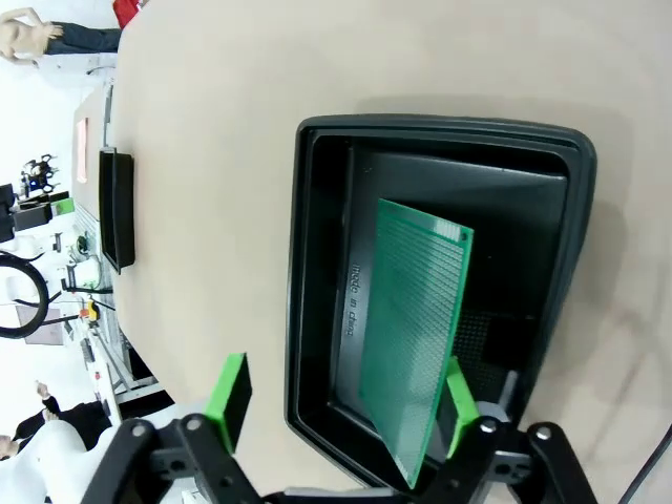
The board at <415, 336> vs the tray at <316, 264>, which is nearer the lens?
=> board
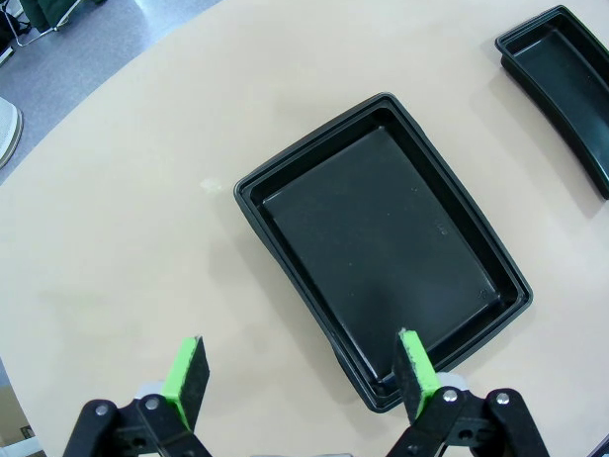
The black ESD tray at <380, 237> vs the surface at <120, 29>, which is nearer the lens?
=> black ESD tray at <380, 237>
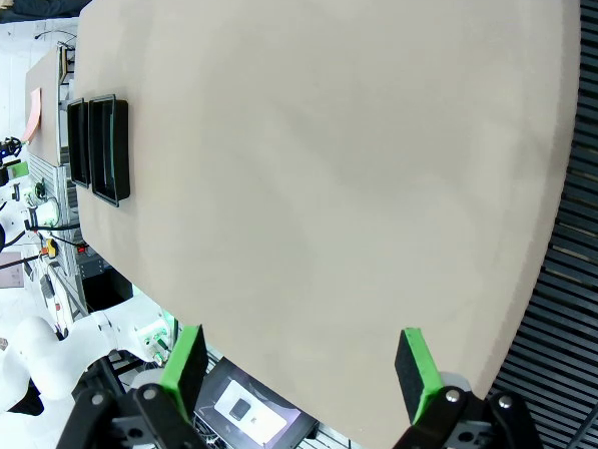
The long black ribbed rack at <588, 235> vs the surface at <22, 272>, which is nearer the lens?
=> long black ribbed rack at <588, 235>
